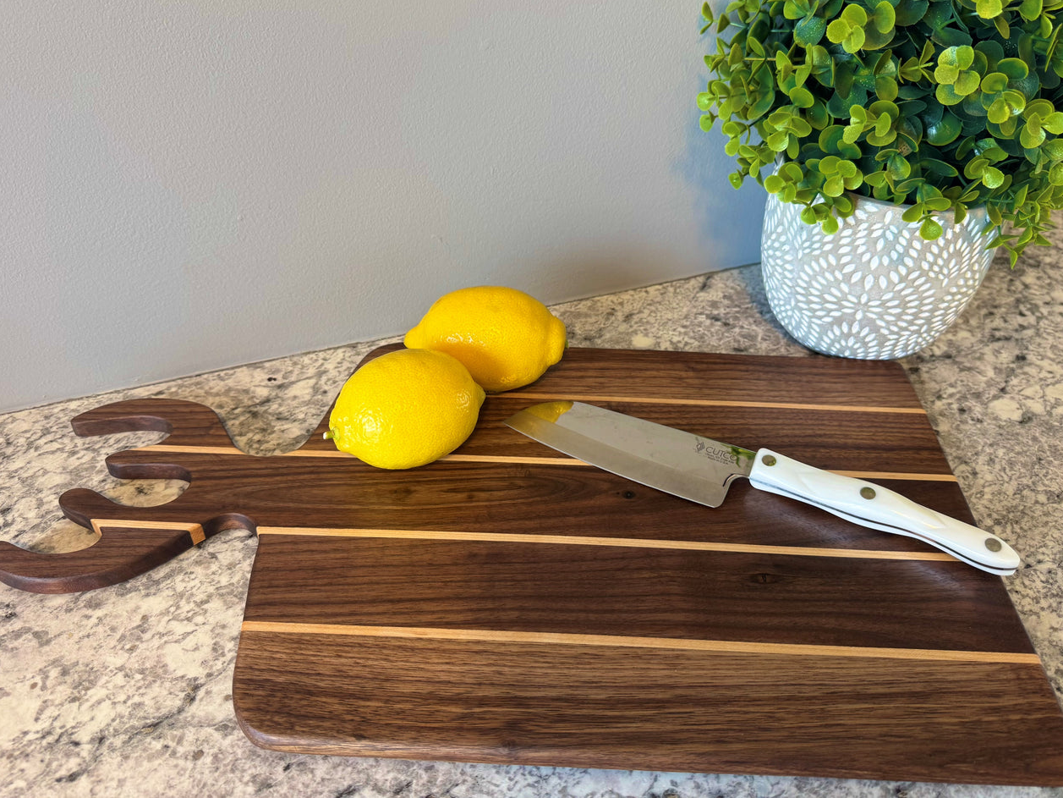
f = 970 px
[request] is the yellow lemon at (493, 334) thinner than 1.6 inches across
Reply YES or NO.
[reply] NO.
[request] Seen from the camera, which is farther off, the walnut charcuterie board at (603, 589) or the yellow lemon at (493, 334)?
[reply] The yellow lemon.
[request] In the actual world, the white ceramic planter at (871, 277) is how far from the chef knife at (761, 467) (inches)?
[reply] 4.9 inches.
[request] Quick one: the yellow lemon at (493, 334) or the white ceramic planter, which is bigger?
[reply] The white ceramic planter.
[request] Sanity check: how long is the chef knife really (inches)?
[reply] 10.2 inches.
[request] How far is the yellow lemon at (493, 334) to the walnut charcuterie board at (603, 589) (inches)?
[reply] 5.9 inches.
